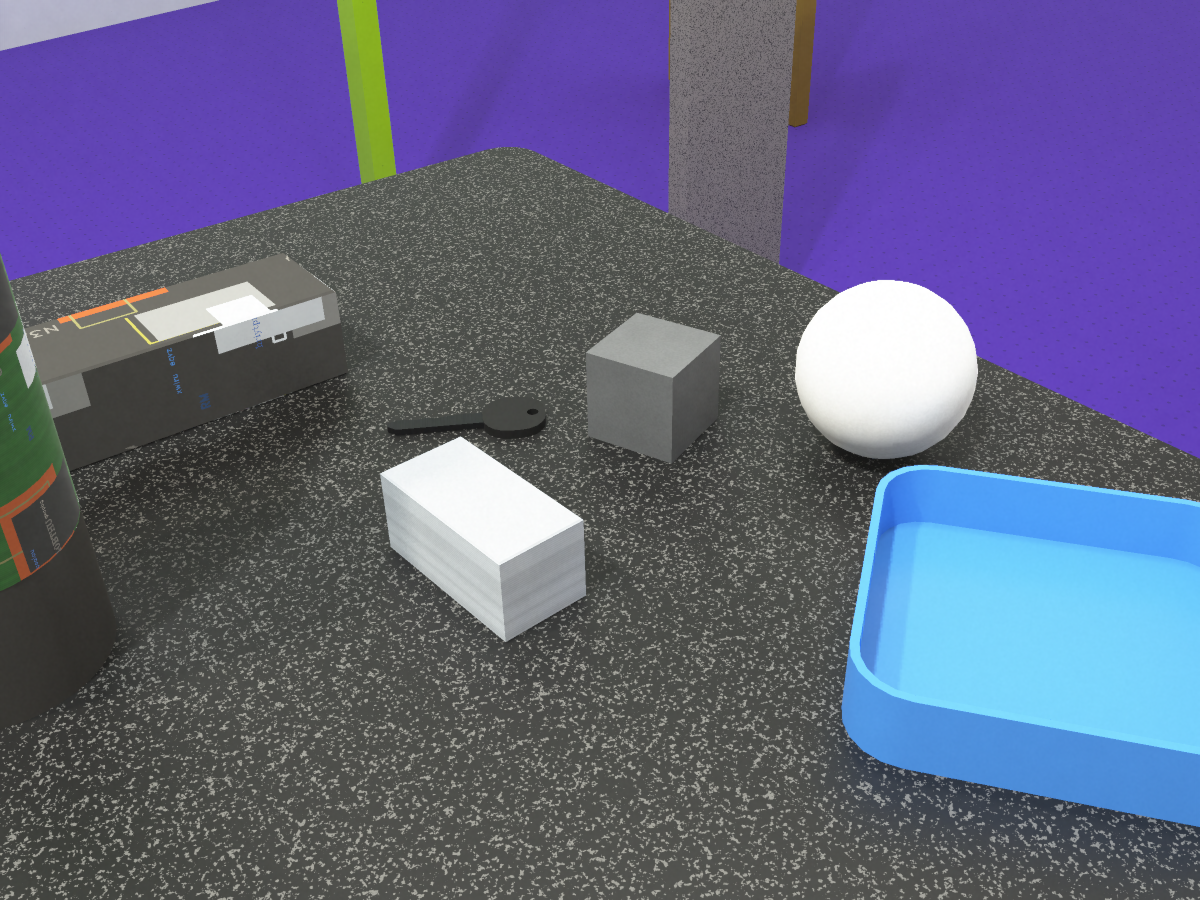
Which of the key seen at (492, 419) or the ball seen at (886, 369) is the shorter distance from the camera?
The ball.
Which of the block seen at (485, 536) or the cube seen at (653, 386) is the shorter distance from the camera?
The block.
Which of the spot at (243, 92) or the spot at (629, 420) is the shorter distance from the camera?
The spot at (629, 420).
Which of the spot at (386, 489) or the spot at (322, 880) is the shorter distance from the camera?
The spot at (322, 880).
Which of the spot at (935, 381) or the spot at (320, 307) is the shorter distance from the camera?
The spot at (935, 381).
